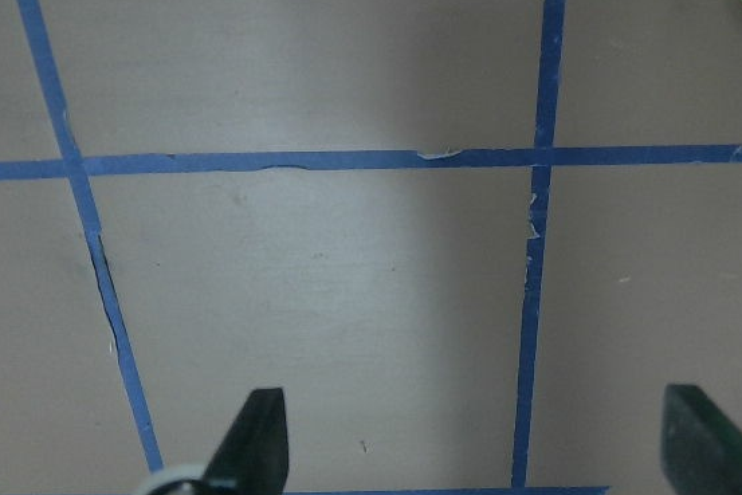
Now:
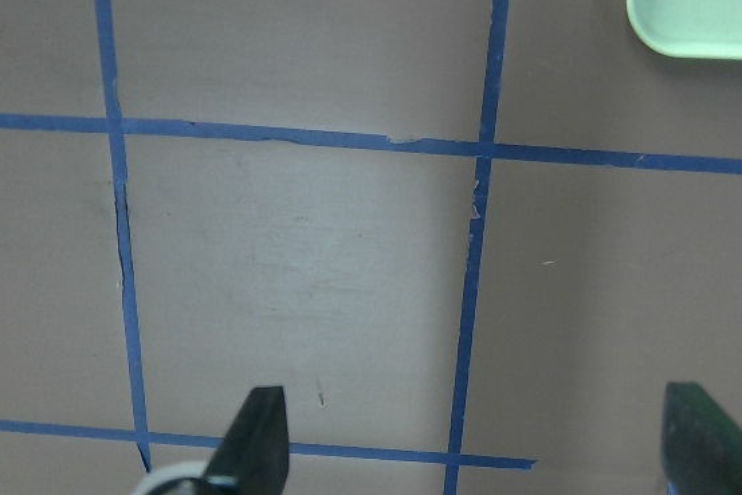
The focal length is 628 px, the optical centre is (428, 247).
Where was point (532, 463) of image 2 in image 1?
[605, 489]
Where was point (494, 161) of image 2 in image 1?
[554, 169]
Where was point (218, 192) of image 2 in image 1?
[214, 235]
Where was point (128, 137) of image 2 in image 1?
[93, 180]
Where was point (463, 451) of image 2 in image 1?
[528, 484]
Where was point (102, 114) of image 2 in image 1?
[56, 155]
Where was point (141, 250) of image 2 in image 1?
[132, 307]
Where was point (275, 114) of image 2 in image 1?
[275, 136]
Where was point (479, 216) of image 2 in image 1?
[538, 235]
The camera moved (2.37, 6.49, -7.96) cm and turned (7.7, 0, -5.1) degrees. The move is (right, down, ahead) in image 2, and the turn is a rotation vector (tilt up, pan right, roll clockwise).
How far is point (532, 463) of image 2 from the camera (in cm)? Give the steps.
Match in image 1: (605, 489)
Lens distortion: small
Without the rotation = (605, 489) rotated by (-7.7, 0, 5.1) degrees = (589, 608)
Disparity in y = 608 - 463 = 145 px
Pixels from centre = 608 - 247 = 361 px
Depth = (focal length * move down - pixels from centre * move ahead) / disparity = (628 * 6.49 - 361 * (-7.96)) / 145 = (4075.72 - (-2873.56)) / 145 = 6949.28 / 145 = 47.9 cm
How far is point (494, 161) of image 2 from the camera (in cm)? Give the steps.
Match in image 1: (554, 169)
Lens distortion: small
Without the rotation = (554, 169) rotated by (-7.7, 0, 5.1) degrees = (556, 265)
Disparity in y = 265 - 161 = 104 px
Pixels from centre = 265 - 247 = 18 px
Depth = (focal length * move down - pixels from centre * move ahead) / disparity = (628 * 6.49 - 18 * (-7.96)) / 104 = (4075.72 - (-143.28)) / 104 = 4219 / 104 = 40.6 cm
